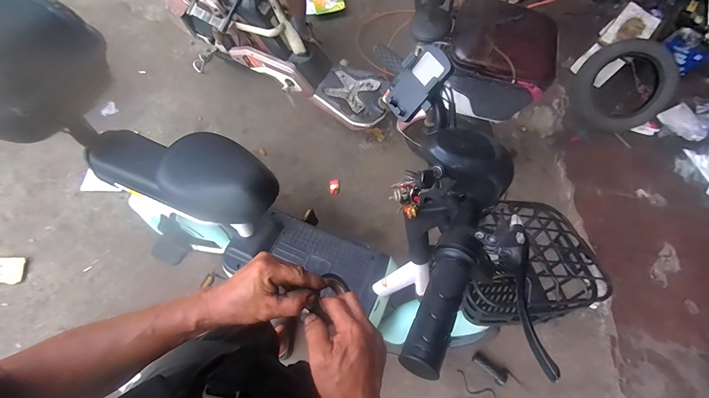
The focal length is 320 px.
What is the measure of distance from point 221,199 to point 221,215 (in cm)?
6.6

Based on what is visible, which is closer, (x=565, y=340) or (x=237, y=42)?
(x=565, y=340)

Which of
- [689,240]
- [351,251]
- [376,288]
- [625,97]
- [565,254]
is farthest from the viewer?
[625,97]

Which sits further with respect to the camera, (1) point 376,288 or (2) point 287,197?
(2) point 287,197

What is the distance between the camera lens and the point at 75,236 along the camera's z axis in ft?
4.430

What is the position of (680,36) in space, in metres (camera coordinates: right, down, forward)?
(1.475, -0.736, 1.426)

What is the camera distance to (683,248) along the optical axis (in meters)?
1.305

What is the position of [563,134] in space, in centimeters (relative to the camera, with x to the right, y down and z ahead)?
(94.3, -29.3, 142.2)

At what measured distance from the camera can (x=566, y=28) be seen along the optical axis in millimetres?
1589

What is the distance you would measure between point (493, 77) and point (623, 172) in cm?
99.0

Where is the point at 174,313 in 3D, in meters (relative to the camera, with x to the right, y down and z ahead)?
(-0.198, 0.126, 0.347)

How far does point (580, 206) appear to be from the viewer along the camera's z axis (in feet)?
4.501

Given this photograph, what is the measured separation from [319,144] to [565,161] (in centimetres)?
110.9

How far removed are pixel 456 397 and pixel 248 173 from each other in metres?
1.097

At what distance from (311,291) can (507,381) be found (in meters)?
1.161

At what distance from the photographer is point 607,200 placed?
1.365 meters

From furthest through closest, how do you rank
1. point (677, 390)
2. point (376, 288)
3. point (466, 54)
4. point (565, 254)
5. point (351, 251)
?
1. point (677, 390)
2. point (351, 251)
3. point (376, 288)
4. point (466, 54)
5. point (565, 254)

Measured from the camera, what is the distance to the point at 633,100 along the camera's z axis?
59.50 inches

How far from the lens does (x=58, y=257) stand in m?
1.302

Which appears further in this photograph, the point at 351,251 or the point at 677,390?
the point at 677,390

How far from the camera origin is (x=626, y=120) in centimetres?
137.0

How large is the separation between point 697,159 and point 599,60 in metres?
0.640

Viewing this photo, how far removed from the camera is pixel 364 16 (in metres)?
1.800
